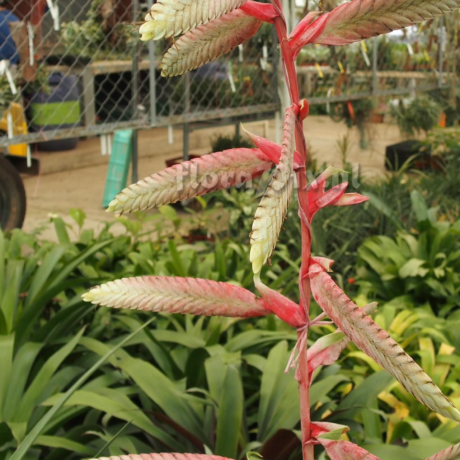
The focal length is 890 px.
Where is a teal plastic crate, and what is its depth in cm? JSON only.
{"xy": [117, 164], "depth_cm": 462.9}
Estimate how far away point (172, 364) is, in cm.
240.3
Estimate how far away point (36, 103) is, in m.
3.474
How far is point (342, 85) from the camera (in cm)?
484.5
